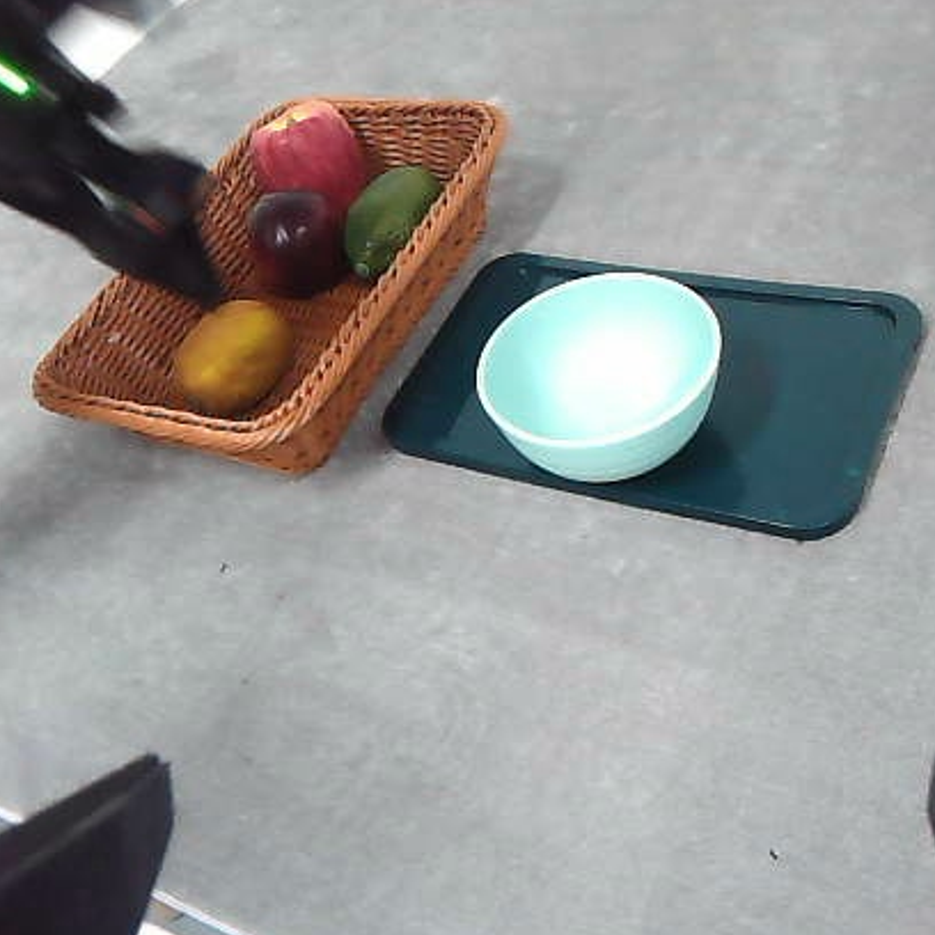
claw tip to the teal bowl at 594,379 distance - 446 millimetres
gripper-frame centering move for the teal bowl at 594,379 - right: 24 millimetres; down: 49 millimetres
